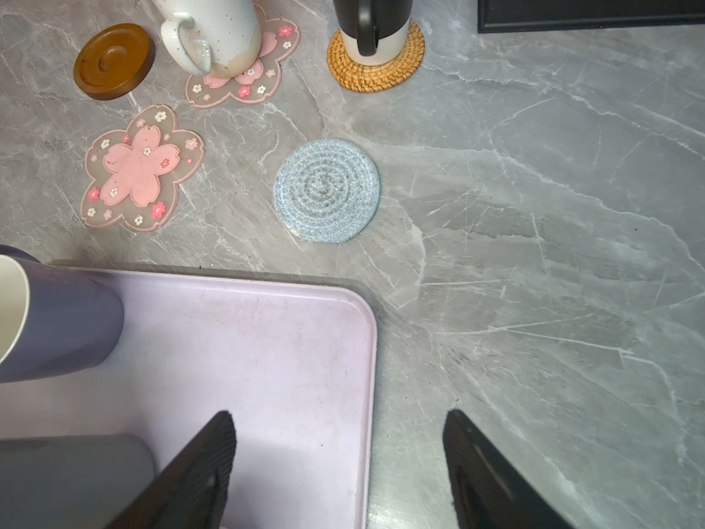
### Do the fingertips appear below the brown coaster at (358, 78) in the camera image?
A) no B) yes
B

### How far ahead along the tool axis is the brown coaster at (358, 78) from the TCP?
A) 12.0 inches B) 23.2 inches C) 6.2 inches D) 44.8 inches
A

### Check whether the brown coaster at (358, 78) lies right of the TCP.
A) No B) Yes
B

